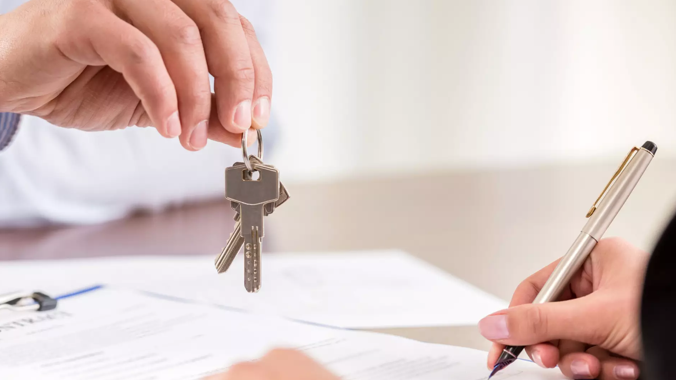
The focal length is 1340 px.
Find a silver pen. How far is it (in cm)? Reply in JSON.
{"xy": [589, 233], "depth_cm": 61.9}
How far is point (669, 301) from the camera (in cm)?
43.8
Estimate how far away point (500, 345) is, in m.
0.591
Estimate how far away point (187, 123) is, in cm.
66.7
